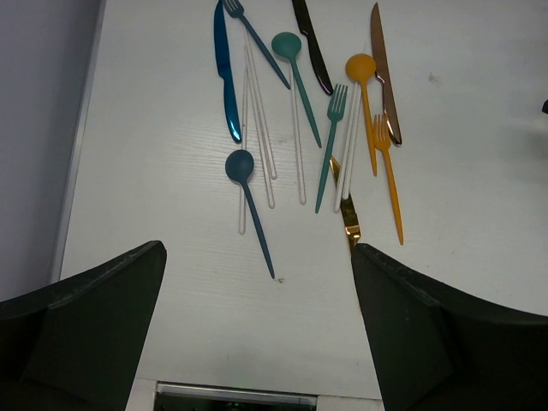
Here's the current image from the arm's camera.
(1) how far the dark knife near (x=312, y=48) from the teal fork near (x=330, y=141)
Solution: ~5.4 inches.
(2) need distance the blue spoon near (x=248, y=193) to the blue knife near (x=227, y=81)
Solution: ~6.3 inches.
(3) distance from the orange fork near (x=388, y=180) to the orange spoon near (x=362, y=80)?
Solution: ~5.6 inches.
